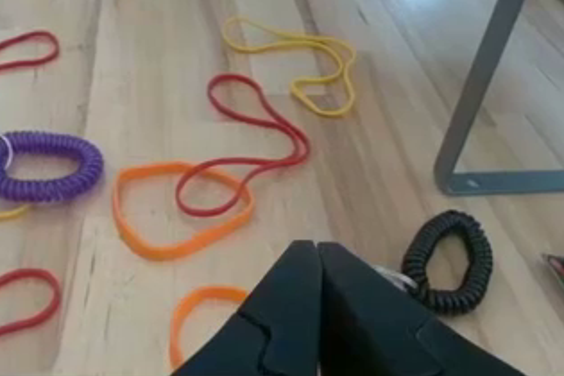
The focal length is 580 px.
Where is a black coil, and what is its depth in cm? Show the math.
Pixel: (450, 303)
Edge pixels: (410, 242), (487, 281)
Apparent size = √((487 − 410)² + (281 − 242)²) = 86 px
Physical size ≈ 3.4 cm
Distance from the camera = focal length × physical size / apparent size = 580 × 3.4 / 86 = 22.9 cm
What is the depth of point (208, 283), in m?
0.232
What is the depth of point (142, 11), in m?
0.392
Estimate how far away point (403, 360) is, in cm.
6.3
